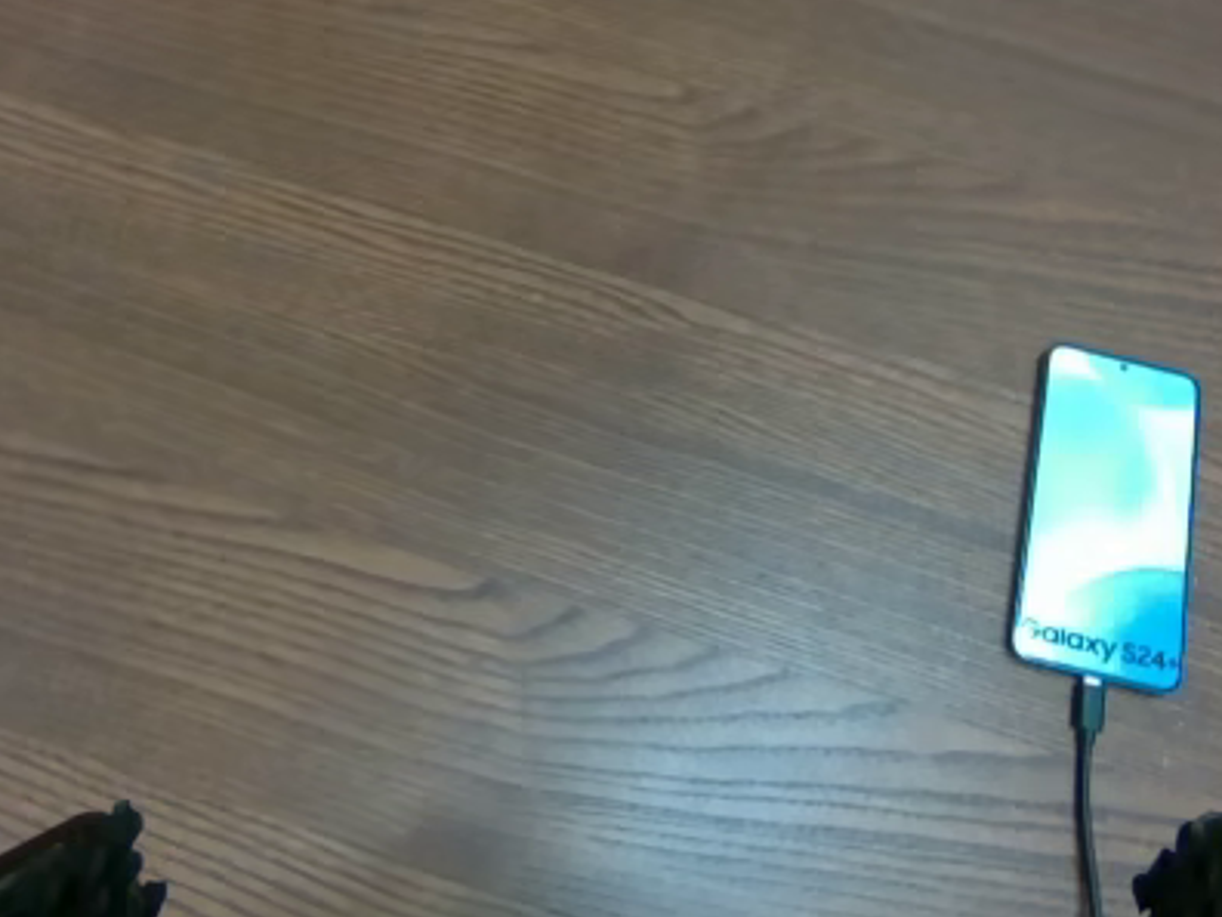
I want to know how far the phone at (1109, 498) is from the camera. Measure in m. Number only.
0.459
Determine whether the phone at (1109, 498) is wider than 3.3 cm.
yes
